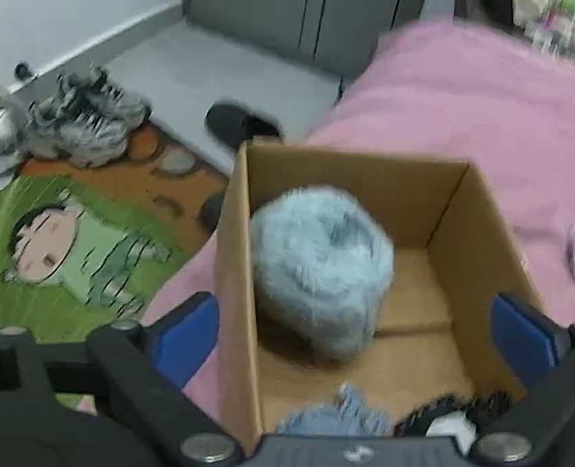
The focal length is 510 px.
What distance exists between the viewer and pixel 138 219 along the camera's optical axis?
1.00 m

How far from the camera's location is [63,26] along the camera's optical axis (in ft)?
3.87

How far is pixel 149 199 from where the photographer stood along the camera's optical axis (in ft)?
3.42

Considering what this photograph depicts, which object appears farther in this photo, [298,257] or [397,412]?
[397,412]

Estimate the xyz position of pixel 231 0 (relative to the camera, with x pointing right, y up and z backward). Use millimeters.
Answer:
(-195, 730, -1488)

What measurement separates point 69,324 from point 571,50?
1046mm

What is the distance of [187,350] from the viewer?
12.2 cm

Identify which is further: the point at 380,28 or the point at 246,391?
the point at 380,28

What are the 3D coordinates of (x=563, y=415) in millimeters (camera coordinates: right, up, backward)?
(40, -29, -65)

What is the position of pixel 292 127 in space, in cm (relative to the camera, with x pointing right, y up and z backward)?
(1.1, 26.7, -127.3)

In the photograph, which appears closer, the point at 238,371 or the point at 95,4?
the point at 238,371

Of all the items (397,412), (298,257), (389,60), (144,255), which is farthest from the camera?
(144,255)

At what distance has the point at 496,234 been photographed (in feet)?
0.96

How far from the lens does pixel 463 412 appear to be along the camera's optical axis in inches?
10.84

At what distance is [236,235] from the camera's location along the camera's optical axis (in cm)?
27.4

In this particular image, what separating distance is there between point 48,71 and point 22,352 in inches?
52.00

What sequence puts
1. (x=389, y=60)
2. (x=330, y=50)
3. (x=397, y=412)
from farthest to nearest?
(x=330, y=50) > (x=389, y=60) > (x=397, y=412)

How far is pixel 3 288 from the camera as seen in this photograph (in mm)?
842

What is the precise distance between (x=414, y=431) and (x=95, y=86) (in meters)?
1.06

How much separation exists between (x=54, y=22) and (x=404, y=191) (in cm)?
118.1

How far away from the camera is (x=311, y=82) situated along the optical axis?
1.43m

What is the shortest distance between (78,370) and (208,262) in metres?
0.28

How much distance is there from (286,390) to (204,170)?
0.87 m
